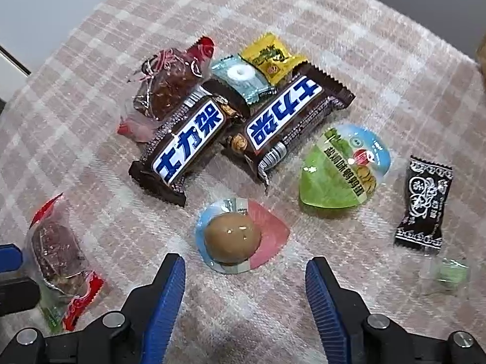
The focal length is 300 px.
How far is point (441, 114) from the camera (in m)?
0.162
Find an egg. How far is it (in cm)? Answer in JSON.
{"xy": [233, 238], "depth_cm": 14.8}
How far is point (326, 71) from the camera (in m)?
0.184
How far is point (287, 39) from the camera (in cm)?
19.6
